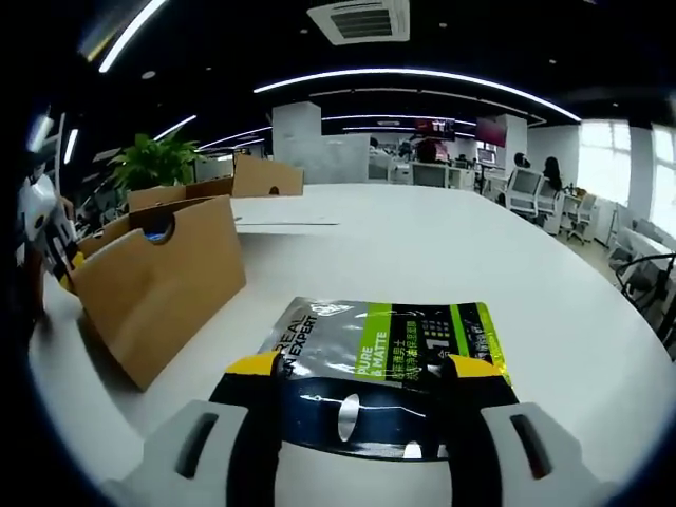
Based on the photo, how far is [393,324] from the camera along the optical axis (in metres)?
0.150

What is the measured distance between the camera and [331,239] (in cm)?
32.0

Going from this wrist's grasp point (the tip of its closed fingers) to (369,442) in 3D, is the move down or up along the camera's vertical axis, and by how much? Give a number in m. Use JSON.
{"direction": "down", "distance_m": 0.028}

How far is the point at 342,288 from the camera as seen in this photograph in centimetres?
20.3

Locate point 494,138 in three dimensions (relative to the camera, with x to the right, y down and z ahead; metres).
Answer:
(2.099, -1.760, 2.457)

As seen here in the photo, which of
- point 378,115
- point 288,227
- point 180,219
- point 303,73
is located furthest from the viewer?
point 378,115

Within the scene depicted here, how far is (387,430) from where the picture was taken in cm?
8.0

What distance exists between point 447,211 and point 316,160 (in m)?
0.806

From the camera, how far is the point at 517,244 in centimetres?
29.2

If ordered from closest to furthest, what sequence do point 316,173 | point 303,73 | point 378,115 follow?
point 316,173 → point 303,73 → point 378,115

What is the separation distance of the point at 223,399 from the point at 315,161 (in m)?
1.136

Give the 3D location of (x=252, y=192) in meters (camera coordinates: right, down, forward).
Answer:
(-0.101, -0.065, 0.201)

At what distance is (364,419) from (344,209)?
1.439 ft

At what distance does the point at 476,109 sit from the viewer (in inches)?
140.88

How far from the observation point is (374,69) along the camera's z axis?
2755 mm

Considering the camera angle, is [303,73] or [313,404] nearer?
[313,404]

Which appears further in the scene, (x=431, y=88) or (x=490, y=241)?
(x=431, y=88)

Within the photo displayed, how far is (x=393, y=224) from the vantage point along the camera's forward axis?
1.237 ft

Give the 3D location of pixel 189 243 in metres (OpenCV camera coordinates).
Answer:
(-0.123, -0.011, 0.134)

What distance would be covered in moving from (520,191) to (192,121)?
623.2cm

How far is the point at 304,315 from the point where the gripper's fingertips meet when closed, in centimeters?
6.2

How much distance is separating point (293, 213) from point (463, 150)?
4715mm

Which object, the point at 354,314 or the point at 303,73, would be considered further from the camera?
the point at 303,73

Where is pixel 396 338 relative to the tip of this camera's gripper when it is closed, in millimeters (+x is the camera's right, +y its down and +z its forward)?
(17, -2, 10)

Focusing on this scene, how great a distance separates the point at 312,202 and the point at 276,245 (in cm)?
30.1

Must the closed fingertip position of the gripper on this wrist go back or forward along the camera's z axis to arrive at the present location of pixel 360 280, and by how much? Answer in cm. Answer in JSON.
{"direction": "forward", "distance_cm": 8.8}

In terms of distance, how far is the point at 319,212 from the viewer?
46.7 centimetres
